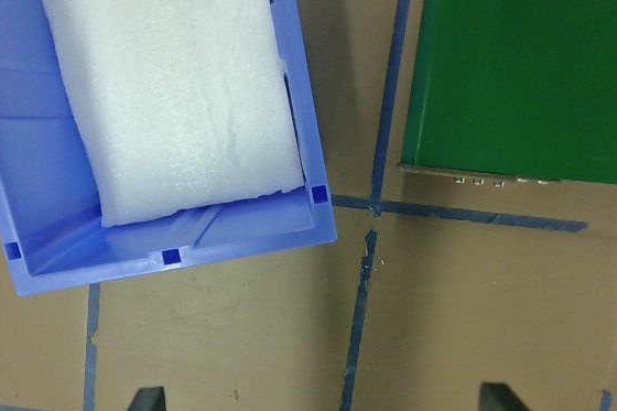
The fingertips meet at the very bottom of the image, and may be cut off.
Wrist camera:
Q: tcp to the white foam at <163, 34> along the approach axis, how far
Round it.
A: 25 cm
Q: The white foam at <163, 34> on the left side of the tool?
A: yes
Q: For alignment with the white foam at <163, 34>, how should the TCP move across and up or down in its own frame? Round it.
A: 10 cm left; 17 cm up
